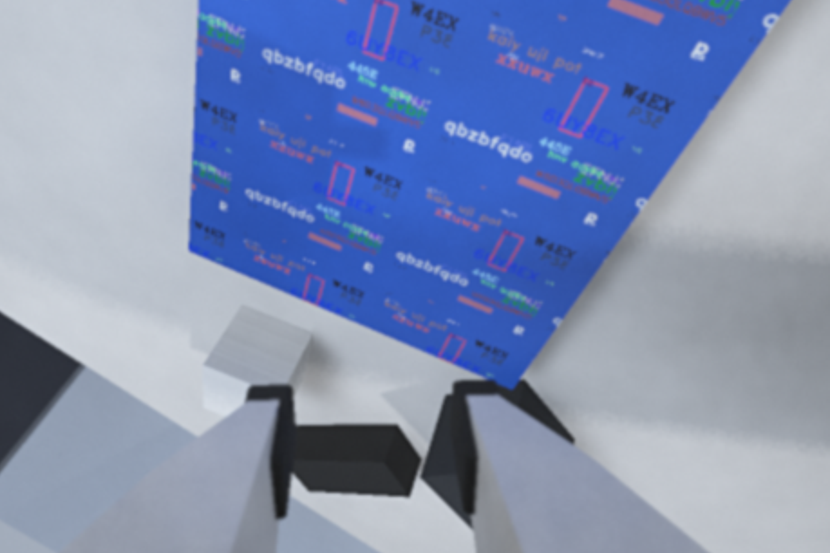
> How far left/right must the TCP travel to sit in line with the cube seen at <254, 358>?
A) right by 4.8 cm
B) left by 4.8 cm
B)
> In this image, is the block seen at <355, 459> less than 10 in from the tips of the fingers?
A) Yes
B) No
A)
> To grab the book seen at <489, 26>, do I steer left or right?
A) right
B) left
A)
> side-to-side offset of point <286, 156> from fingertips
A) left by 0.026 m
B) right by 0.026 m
A)
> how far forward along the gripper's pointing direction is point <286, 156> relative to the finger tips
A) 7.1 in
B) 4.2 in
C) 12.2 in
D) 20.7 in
B)
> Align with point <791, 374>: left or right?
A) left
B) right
B)
